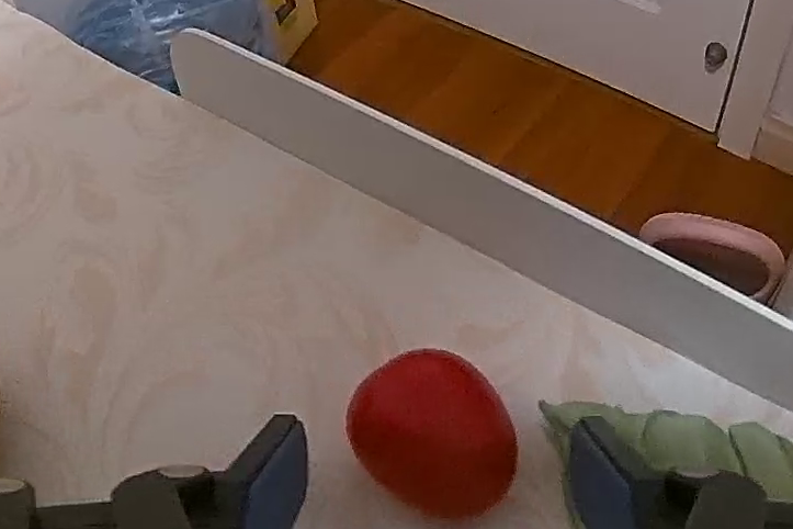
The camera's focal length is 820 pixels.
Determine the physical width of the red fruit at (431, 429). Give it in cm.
2.9cm
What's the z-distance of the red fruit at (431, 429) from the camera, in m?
0.153m
